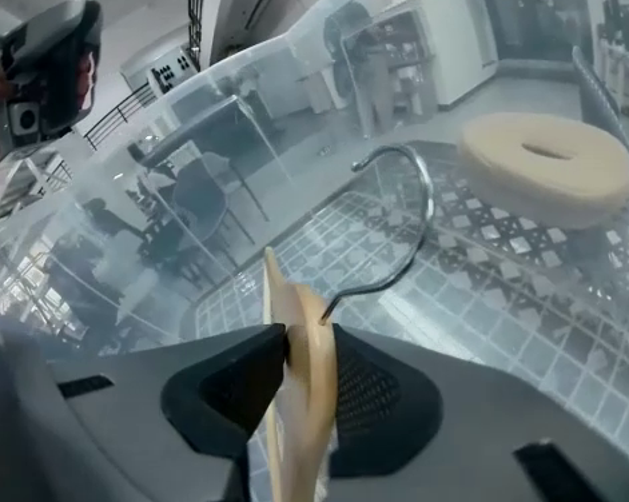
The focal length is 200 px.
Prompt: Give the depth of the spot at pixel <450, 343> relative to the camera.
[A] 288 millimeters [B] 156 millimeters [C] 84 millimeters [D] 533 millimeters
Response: [B] 156 millimeters

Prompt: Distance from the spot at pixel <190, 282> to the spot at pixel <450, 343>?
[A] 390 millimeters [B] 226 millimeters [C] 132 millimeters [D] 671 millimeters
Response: [A] 390 millimeters

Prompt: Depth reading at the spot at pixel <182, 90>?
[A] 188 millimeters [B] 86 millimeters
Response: [A] 188 millimeters

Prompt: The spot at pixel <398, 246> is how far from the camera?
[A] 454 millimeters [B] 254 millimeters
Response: [B] 254 millimeters

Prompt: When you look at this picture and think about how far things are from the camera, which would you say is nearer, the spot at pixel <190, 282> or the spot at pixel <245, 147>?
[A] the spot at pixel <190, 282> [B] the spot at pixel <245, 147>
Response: [B] the spot at pixel <245, 147>

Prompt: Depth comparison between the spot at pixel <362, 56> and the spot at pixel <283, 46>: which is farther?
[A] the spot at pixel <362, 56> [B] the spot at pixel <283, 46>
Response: [A] the spot at pixel <362, 56>

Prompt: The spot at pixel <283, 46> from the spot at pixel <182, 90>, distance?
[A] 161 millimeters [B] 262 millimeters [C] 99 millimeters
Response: [A] 161 millimeters

